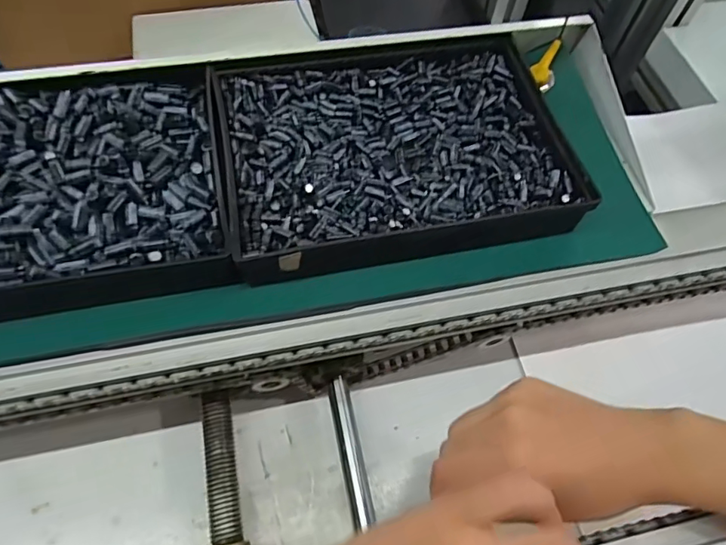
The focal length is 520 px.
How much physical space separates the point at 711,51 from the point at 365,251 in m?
0.83

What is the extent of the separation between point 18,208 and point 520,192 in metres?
0.31

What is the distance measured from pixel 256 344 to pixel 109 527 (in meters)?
0.18

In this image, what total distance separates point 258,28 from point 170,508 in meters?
0.45

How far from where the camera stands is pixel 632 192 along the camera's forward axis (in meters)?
0.37

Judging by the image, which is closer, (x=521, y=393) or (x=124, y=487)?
(x=521, y=393)

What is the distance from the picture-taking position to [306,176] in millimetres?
337

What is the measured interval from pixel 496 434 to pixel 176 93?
30.7cm

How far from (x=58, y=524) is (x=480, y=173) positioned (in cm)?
37.4

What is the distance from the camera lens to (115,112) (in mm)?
344

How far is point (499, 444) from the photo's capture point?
0.26m

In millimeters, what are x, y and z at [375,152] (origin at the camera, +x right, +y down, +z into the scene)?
(9, -83, 359)

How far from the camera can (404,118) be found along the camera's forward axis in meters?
0.38

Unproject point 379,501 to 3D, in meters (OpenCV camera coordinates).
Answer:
(0.012, 0.163, 0.369)

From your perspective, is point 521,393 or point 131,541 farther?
point 131,541

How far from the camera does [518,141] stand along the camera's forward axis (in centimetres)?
36.8

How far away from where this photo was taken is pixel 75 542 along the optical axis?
35.0 cm

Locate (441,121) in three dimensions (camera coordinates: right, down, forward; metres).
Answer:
(0.057, -0.110, 0.380)

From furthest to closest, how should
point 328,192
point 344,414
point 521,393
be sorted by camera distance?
point 344,414 → point 328,192 → point 521,393

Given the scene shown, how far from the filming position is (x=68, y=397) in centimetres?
29.7

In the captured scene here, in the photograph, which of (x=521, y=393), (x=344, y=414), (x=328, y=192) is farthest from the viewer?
(x=344, y=414)

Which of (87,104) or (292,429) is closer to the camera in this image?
(87,104)

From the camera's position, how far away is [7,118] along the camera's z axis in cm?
32.7
